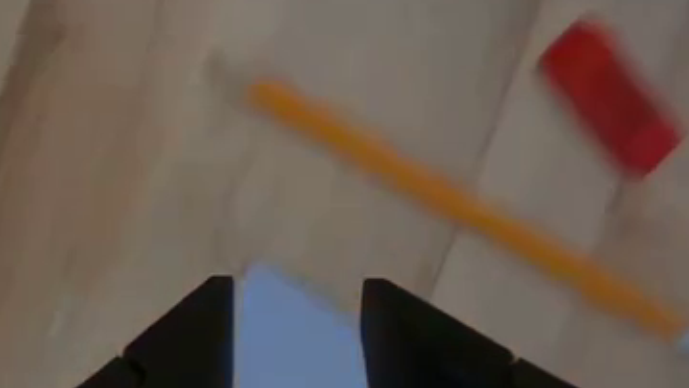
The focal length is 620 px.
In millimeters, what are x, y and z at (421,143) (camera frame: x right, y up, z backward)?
(22, 15, -192)

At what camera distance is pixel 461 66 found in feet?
0.640

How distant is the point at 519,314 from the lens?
209 millimetres

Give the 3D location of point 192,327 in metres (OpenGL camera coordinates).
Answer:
(-0.020, -0.017, -0.079)

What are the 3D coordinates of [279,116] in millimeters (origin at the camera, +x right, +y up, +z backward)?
(-19, 22, -177)

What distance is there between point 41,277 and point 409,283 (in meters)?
0.108

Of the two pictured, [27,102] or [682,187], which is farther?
[682,187]

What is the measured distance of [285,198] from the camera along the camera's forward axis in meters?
0.179

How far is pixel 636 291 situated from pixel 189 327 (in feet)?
0.606

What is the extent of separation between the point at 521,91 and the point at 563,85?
0.046 ft

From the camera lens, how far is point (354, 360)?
19.0 cm

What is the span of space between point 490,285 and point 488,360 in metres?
0.132

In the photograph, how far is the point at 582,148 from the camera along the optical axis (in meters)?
0.211

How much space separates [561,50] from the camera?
20.5 cm

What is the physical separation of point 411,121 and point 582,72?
5.8 centimetres

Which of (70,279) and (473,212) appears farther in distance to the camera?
(473,212)

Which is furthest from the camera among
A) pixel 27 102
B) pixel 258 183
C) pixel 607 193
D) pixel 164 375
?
pixel 607 193

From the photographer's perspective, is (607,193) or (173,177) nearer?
(173,177)

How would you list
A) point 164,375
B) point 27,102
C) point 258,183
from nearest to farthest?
point 164,375 < point 27,102 < point 258,183

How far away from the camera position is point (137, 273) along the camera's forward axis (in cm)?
16.6

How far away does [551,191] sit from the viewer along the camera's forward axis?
209 mm

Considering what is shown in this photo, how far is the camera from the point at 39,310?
158mm

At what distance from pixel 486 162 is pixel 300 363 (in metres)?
0.084
